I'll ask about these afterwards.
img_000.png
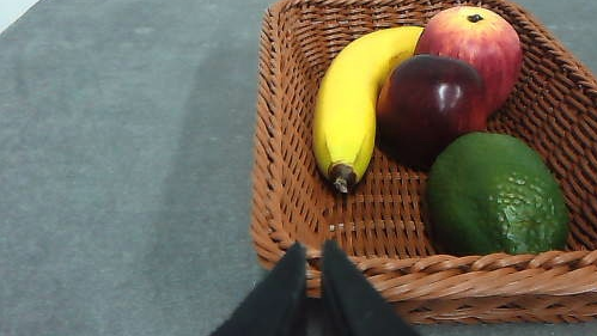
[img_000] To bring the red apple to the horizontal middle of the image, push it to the left.
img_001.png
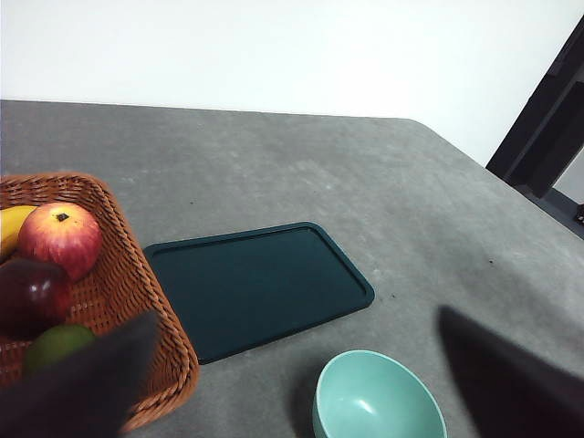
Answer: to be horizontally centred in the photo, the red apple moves right.
